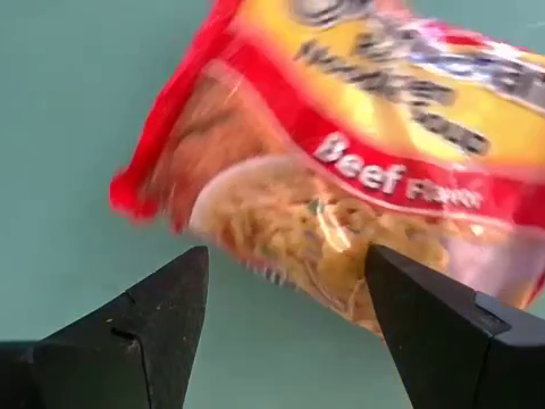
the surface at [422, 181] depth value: 4.3 in
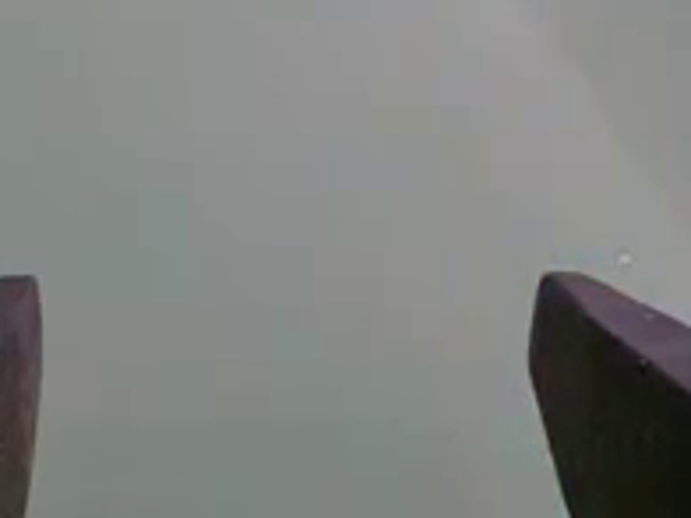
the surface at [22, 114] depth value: 7.9 in
